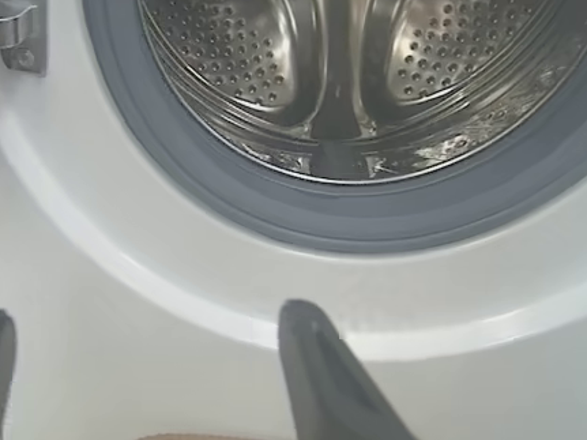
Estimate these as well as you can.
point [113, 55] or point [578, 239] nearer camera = Point [113, 55]
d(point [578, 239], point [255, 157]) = 20.2 centimetres
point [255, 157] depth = 45.2 centimetres
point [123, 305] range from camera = 46.1 centimetres
